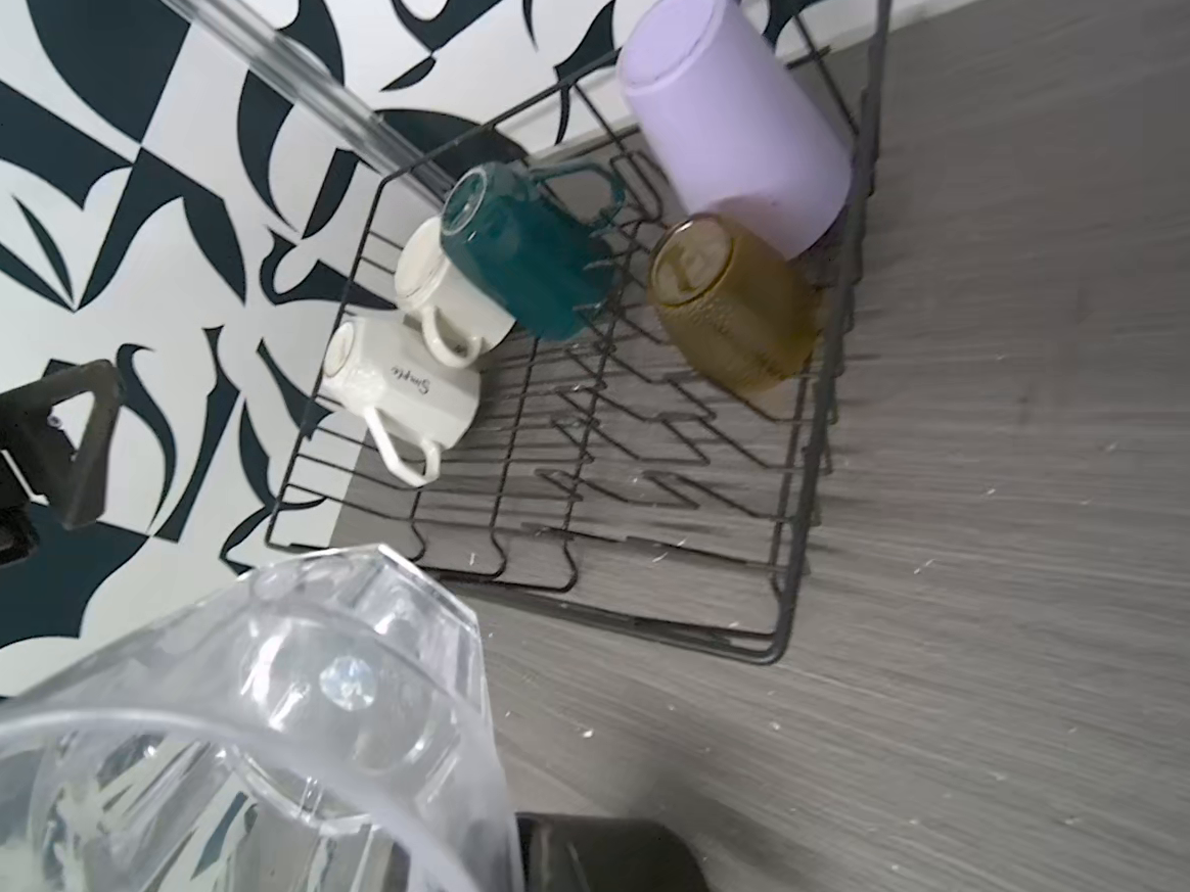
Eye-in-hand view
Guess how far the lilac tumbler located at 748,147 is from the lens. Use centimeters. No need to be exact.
34 centimeters
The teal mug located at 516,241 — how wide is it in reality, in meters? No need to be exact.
0.12 meters
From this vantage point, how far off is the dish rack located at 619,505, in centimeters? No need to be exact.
46 centimeters
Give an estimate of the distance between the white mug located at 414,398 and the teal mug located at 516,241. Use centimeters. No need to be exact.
15 centimeters
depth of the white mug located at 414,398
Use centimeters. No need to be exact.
53 centimeters
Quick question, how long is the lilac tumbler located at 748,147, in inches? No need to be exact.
5 inches
